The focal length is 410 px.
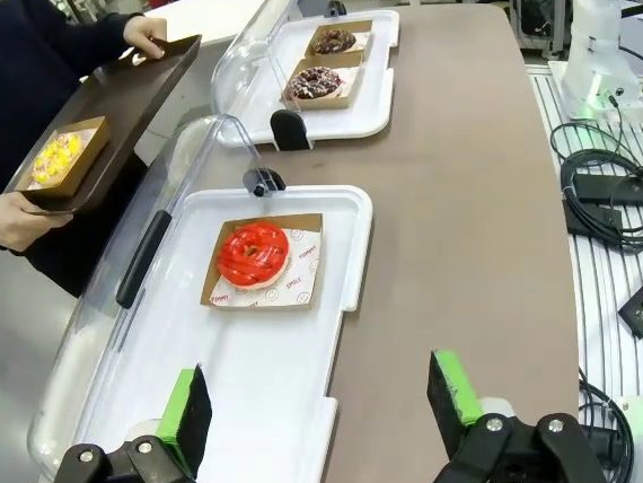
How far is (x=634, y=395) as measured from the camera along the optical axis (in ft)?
1.38

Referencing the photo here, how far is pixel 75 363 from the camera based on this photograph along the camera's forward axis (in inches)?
11.41

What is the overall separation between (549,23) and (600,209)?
2092mm

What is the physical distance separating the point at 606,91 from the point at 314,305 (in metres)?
0.77

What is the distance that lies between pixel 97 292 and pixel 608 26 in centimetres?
95.1

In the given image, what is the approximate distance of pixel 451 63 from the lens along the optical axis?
0.71 metres

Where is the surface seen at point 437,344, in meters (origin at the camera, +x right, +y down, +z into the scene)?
(0.124, 0.110, 0.417)

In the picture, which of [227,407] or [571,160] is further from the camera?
[571,160]

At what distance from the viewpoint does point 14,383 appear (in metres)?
1.63

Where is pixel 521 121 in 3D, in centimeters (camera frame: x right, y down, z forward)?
(31.9, -19.0, 57.8)

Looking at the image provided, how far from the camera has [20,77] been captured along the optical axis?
0.51 m

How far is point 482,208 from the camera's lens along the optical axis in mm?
503

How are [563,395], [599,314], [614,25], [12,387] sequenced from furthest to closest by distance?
[12,387]
[614,25]
[599,314]
[563,395]

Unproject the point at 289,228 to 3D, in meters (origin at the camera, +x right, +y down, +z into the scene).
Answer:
(-0.042, -0.017, 0.532)

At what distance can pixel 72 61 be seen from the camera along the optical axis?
0.65m

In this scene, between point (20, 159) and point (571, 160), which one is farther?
point (571, 160)

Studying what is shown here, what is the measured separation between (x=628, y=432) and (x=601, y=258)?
29.2 cm

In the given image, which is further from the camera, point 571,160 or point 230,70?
point 571,160

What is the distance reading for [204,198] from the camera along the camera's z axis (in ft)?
1.98

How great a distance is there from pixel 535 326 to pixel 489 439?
0.37 meters

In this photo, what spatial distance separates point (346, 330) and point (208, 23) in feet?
3.85

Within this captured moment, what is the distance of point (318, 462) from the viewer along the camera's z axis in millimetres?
353

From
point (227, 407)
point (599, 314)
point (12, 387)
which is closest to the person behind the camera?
point (227, 407)
